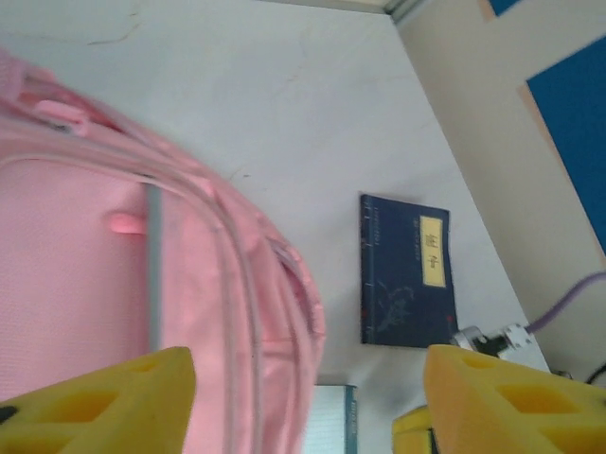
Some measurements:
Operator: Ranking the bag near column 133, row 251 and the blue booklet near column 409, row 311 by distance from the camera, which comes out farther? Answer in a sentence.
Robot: The blue booklet, it's more distant.
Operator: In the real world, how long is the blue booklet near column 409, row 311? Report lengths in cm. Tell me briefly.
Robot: Maybe 18.3 cm.
